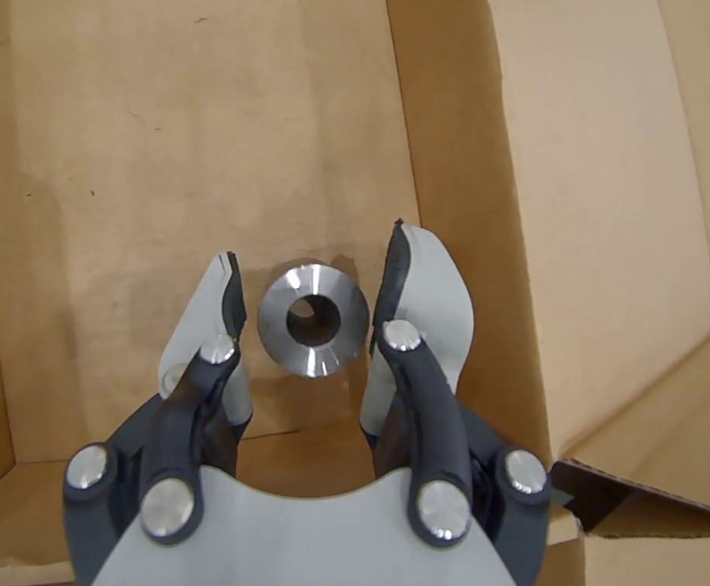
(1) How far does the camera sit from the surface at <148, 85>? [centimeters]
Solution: It's 15.4cm away.
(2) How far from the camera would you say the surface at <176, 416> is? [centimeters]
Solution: It's 7.3cm away.
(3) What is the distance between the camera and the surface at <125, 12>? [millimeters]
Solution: I'd say 149mm.
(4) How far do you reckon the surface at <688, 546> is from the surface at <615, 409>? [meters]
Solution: 0.107m
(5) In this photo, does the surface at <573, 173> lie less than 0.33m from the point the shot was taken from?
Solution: yep
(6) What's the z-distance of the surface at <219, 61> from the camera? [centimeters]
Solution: It's about 15.9cm away.
